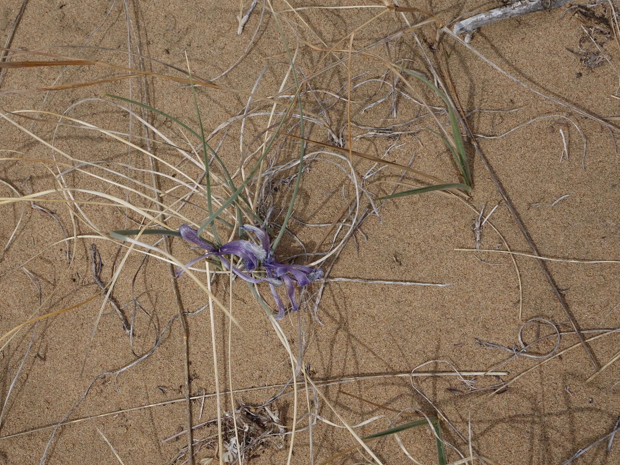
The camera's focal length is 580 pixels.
Q: Longest side of the iris plant — how long?
[A] 2.7 inches
[B] 1.2 inches
A: A
Q: What distance is the iris plant from the camera at?
[A] 11.1 inches
[B] 24.3 inches
A: A
